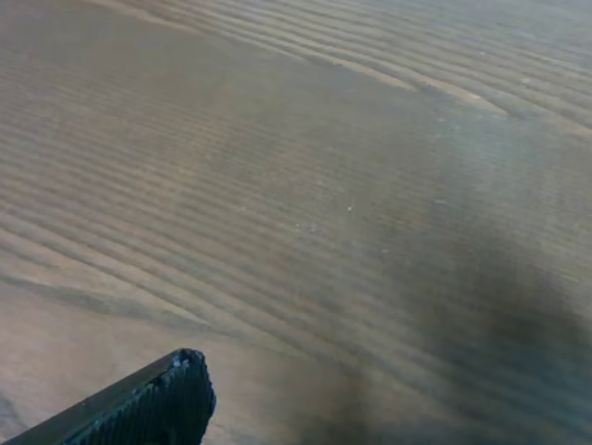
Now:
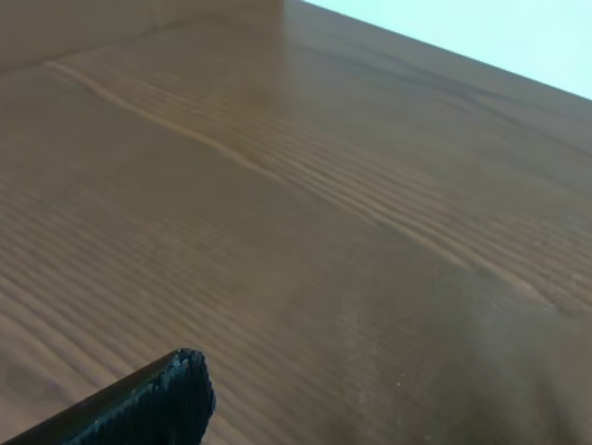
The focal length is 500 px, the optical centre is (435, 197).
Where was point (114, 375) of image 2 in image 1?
[47, 247]
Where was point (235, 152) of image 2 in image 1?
[133, 8]
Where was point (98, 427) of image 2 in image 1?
on the gripper
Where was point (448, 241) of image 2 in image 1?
[386, 65]
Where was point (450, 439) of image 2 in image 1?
[408, 248]
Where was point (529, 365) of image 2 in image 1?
[483, 171]
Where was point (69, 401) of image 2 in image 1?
[4, 278]
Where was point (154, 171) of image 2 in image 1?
[41, 40]
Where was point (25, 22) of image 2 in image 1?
out of view
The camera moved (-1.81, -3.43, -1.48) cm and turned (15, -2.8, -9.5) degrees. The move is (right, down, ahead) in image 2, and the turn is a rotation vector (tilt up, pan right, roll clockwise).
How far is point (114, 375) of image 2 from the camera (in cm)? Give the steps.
In image 1: (47, 247)
Lens distortion: too large to triangulate
Estimated depth: about 24.7 cm
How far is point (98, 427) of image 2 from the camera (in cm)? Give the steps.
In image 1: it moves with the camera, so can't triangulate
Estimated depth: about 7.0 cm
